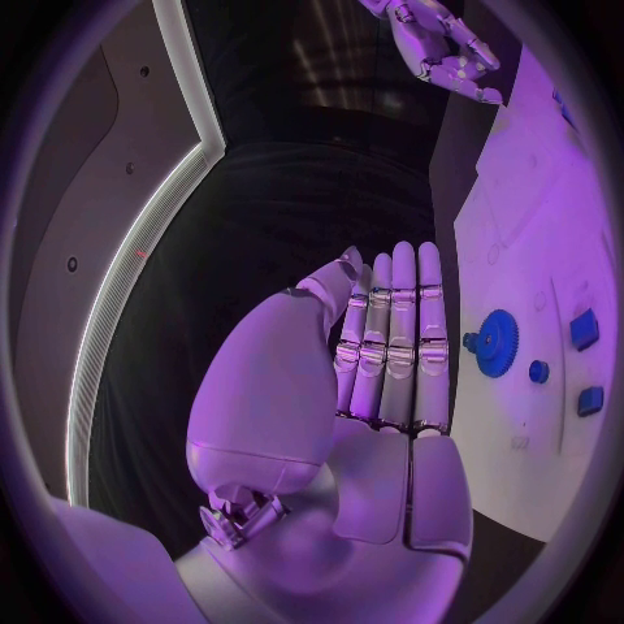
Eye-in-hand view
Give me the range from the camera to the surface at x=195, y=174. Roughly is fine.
1033 mm
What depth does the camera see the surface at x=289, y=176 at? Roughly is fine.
910 mm
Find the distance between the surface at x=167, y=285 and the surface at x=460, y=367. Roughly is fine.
1187 mm
